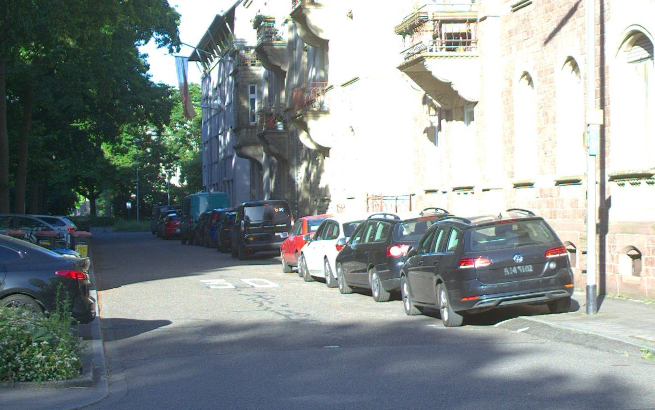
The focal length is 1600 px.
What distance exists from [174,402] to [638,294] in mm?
12243

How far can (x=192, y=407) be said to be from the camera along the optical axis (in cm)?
1277

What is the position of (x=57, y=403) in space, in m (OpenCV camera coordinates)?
(-2.25, 1.65, 13.45)

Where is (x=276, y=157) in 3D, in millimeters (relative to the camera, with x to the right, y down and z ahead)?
(-2376, -2202, 75503)

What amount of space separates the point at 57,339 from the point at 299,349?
3755 millimetres

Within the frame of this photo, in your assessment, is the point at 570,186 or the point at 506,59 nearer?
the point at 570,186

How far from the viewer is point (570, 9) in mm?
28361

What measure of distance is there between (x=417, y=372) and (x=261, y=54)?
200 feet

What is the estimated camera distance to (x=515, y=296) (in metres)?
20.9

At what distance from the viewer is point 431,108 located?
132 feet

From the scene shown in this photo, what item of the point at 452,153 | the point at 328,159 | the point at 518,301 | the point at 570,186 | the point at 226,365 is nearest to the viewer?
the point at 226,365

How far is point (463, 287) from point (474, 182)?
13.4 metres

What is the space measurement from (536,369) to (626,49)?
10.6 metres

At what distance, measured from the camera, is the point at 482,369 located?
15151 mm

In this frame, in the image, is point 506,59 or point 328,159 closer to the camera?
point 506,59

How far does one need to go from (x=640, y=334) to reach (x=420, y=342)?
2652mm

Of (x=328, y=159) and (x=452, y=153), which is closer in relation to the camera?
(x=452, y=153)

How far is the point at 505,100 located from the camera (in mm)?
32176

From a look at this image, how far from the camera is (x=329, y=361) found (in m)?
16.4

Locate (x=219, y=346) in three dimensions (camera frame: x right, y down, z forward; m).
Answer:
(-1.29, 1.67, 19.16)

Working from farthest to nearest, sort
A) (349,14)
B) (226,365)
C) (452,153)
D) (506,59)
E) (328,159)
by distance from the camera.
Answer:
(328,159) > (349,14) > (452,153) > (506,59) > (226,365)

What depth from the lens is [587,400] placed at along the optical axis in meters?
12.1

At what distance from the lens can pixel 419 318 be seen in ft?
74.7
